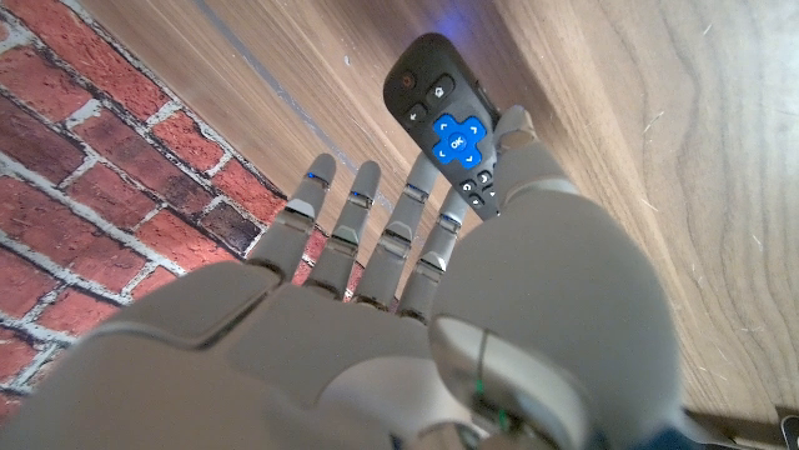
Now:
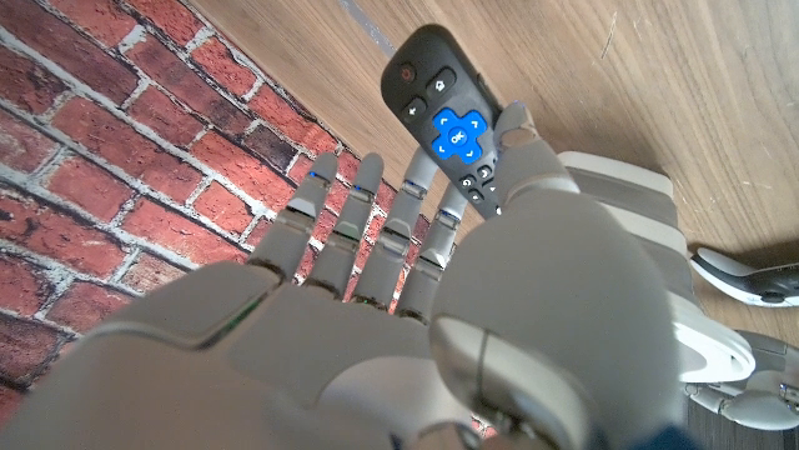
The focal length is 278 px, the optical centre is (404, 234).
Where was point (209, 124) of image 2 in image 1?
[162, 202]
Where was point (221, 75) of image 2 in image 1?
[184, 150]
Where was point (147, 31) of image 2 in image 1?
[103, 106]
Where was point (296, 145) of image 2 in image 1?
[260, 224]
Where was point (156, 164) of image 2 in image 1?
[92, 250]
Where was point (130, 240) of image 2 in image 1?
[46, 336]
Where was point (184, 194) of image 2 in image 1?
[121, 282]
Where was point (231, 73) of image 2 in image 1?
[196, 147]
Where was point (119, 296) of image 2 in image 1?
[21, 402]
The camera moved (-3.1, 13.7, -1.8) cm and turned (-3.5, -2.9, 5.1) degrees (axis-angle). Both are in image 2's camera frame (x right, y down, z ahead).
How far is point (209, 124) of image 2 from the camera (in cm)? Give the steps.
In image 1: (162, 202)
Lens distortion: small, but non-square pixels can throw off triangulation
Estimated depth: about 48.9 cm
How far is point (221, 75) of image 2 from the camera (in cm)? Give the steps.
In image 1: (184, 150)
Lens distortion: small, but non-square pixels can throw off triangulation
Estimated depth: about 50.5 cm
